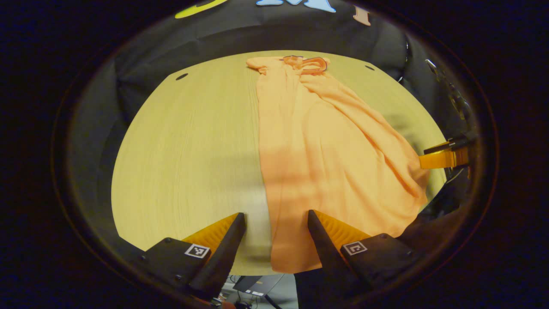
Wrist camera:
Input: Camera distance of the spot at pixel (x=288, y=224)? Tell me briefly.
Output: Roughly 14 centimeters from the viewpoint.
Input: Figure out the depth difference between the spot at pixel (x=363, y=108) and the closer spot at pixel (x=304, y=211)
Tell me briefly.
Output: Just about 8 centimeters.
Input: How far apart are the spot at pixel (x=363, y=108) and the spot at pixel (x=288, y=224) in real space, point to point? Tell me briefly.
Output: 28 centimeters
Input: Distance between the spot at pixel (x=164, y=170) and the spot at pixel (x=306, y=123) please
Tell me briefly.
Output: Best guess: 26 centimeters.
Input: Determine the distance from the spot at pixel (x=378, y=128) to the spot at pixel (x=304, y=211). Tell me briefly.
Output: Estimated: 23 centimeters.
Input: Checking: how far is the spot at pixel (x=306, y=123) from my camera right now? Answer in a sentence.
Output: The depth is 21 centimeters.
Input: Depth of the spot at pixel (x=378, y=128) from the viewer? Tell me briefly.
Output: Approximately 21 centimeters.
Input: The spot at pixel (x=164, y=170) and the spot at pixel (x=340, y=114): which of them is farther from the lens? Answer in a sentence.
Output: The spot at pixel (x=340, y=114) is further.
